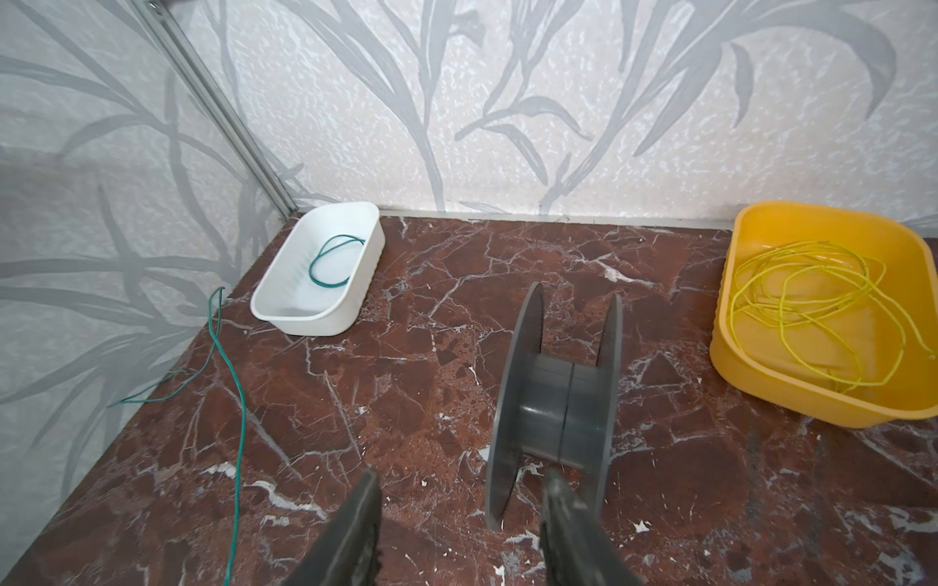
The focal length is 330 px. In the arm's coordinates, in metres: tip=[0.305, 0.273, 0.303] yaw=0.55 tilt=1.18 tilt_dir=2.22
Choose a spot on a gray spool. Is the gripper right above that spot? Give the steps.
Gray spool: pixel (556, 401)
Where the gripper would land: (525, 560)
Offset right in the image ≈ 0.045 m
Offset up in the image ≈ 0.084 m
Image right, in the arm's axes = (cos(yaw), sin(yaw)) = (cos(0.55), sin(0.55)) = (0.853, 0.523)
Image up, in the arm's axes = (-sin(yaw), cos(yaw)) = (-0.523, 0.853)
Move = offset right · image right + offset up · image up = 0.045 · (0.853, 0.523) + 0.084 · (-0.523, 0.853) = (-0.006, 0.095) m
Target = tip + move = (0.305, 0.273) + (-0.006, 0.095) = (0.299, 0.368) m
Length of the move = √((-0.006)² + 0.095²) = 0.095 m
Lined up (within 0.02 m)? 0.095 ≥ 0.02, so no
